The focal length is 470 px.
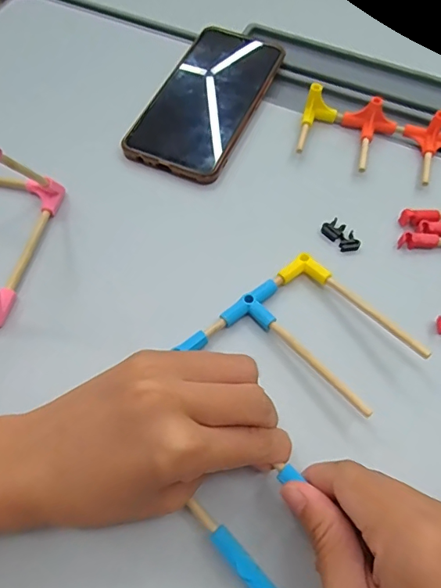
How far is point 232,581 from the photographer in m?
0.222

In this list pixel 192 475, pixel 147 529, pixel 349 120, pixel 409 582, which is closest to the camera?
pixel 409 582

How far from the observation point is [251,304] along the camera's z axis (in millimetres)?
282

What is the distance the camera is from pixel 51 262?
30.1cm

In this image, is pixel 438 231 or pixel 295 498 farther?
pixel 438 231

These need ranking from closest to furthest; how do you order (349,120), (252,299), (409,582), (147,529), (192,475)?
(409,582)
(192,475)
(147,529)
(252,299)
(349,120)

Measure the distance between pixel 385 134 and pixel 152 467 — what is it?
310mm

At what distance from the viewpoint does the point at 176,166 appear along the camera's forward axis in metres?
0.338

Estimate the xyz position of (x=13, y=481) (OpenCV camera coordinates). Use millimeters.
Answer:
(-86, 78, 195)

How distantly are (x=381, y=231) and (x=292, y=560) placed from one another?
0.213m

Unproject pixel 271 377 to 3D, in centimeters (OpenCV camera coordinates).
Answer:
(2.9, 4.8, 26.9)

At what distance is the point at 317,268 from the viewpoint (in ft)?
0.974

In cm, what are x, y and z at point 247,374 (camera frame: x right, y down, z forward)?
(1.2, 3.7, 21.6)

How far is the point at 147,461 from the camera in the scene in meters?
0.183

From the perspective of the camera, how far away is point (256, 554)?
227 millimetres

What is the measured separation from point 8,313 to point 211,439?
6.28 inches

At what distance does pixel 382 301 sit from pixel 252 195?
4.58 inches

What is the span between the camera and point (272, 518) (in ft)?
0.769

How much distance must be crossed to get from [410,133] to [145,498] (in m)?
0.324

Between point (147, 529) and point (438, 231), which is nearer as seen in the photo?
point (147, 529)

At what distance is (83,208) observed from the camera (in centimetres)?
32.4

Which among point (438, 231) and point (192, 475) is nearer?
point (192, 475)

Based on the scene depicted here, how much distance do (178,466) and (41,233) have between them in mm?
195
